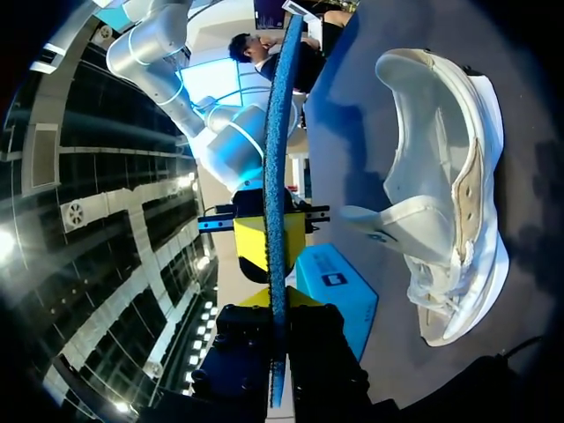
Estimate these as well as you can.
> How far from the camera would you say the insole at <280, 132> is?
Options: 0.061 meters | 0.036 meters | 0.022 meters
0.061 meters
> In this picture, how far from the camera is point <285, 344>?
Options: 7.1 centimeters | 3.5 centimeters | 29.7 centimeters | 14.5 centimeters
7.1 centimeters
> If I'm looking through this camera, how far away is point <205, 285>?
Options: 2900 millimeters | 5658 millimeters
5658 millimeters
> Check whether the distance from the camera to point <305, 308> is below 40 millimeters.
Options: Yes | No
No
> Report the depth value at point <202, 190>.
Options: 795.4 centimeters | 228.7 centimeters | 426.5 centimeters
228.7 centimeters
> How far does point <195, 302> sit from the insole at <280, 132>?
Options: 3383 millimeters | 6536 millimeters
6536 millimeters
